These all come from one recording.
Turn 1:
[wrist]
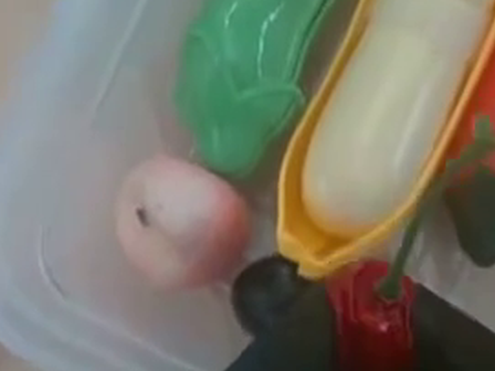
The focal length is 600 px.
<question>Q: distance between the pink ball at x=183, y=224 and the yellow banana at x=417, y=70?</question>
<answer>6.3 centimetres</answer>
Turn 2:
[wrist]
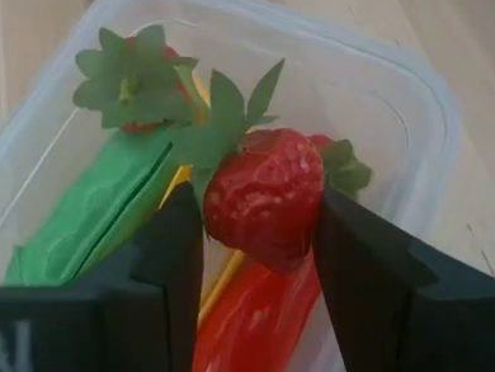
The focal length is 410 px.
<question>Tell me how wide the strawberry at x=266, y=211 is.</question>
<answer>2.6 centimetres</answer>
